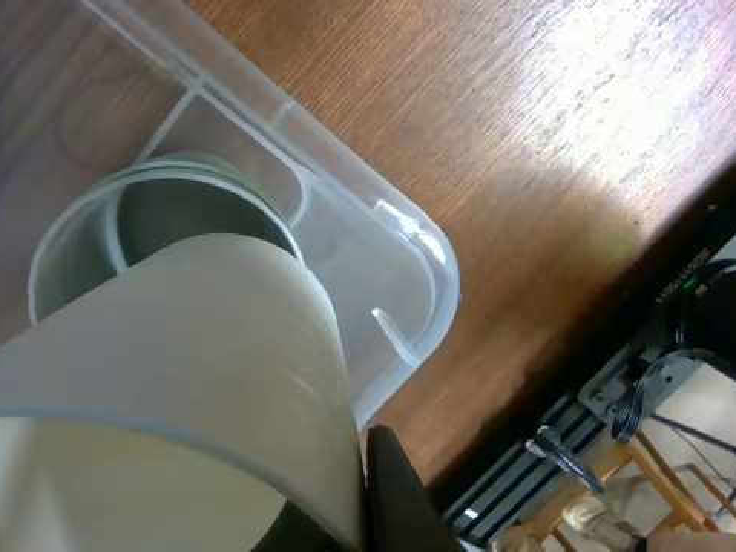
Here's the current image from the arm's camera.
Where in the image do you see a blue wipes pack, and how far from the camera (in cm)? No blue wipes pack in view.
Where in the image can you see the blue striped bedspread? Not in view.
